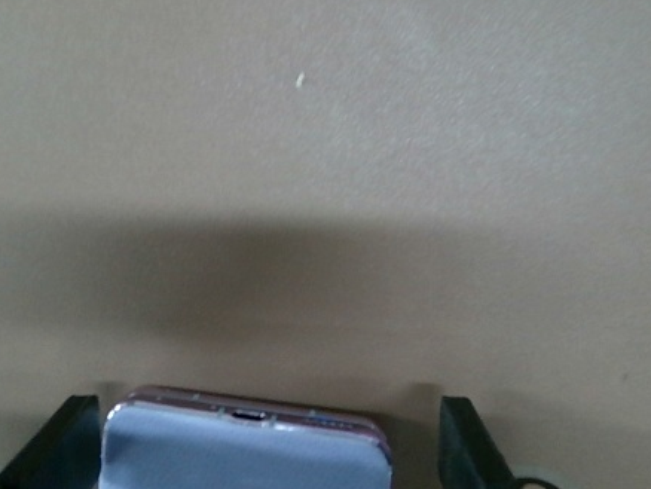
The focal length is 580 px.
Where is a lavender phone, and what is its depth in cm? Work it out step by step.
Position in the image: (201, 467)
Endpoints: (103, 464), (390, 464)
Size in pixels = 390 − 103 = 287 px
Real size ≈ 7.3 cm
Depth = focal length × real size / size in pixels = 580 × 7.3 / 287 = 14.8 cm
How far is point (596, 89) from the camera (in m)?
0.152
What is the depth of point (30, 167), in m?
0.158
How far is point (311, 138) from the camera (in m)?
0.155
